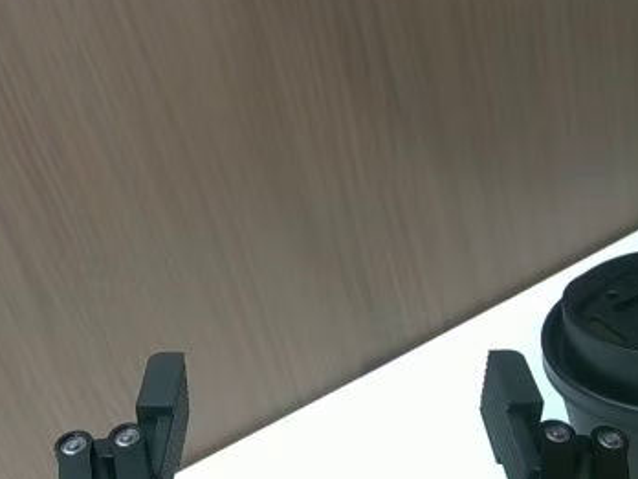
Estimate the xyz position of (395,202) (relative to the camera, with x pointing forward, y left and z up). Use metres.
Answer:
(0.415, -0.044, 0.021)

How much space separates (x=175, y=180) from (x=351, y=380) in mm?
169

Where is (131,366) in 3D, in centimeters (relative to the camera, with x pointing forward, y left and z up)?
(37.4, 9.8, -6.6)

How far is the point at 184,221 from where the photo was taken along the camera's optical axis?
362 millimetres

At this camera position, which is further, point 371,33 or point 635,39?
point 635,39

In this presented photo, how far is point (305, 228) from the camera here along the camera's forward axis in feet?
1.292

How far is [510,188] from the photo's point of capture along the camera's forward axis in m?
0.449

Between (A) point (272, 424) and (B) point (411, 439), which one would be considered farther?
(A) point (272, 424)

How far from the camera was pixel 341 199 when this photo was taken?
39.9 centimetres

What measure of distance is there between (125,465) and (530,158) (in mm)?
358

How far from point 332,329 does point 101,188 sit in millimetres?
158

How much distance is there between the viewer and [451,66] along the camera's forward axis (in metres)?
0.403

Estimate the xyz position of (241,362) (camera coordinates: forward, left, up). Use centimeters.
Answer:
(40.2, 4.3, -6.8)

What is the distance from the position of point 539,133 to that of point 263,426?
244 mm

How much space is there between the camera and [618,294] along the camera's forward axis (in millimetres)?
266

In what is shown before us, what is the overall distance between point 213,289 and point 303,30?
0.141 meters

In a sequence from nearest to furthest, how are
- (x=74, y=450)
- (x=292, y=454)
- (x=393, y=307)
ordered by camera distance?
(x=74, y=450), (x=292, y=454), (x=393, y=307)

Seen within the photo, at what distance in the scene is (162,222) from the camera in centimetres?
35.7

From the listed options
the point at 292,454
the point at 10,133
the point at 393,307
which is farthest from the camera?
the point at 393,307

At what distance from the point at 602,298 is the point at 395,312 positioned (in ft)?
0.602

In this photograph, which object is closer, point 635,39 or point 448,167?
point 448,167

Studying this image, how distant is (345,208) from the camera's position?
40.1 cm

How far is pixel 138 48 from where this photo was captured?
0.327 meters
